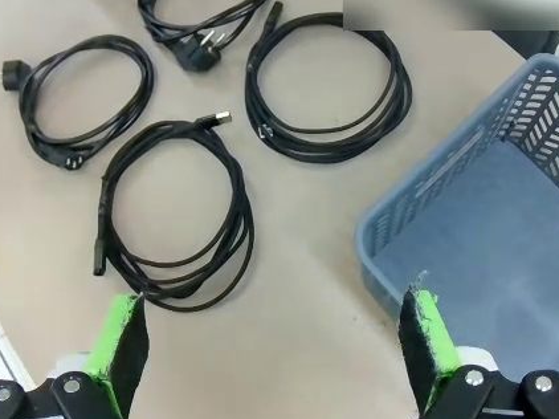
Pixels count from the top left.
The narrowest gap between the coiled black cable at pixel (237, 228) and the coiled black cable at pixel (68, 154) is 1.5 centimetres.
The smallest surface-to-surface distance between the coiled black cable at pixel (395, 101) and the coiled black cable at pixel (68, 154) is 10.0 centimetres.
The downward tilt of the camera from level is 73 degrees.
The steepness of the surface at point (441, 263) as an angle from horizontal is 1 degree.
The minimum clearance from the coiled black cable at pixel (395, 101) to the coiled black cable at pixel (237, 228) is 1.7 centimetres.
